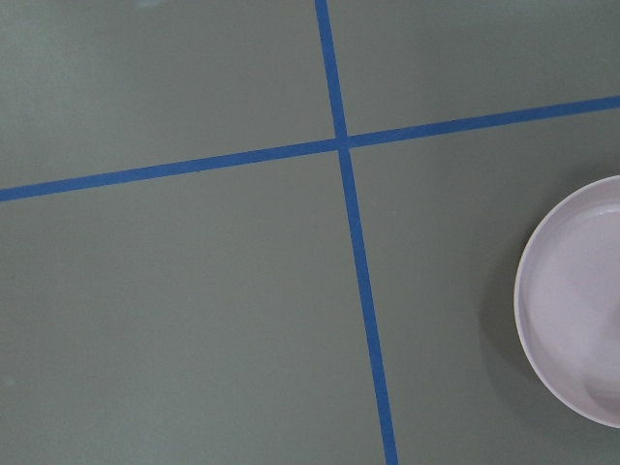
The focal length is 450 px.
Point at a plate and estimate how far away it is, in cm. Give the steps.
Pixel: (567, 286)
Opposite edges: (567, 198), (567, 405)
Span in the image = 405 - 198 = 207 px
Actual span: about 16.1 cm
Depth = focal length * actual span / span in the image = 450 * 16.1 / 207 = 35.0 cm
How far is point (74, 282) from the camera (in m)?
0.383
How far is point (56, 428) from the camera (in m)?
0.382
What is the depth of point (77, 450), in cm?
38.2
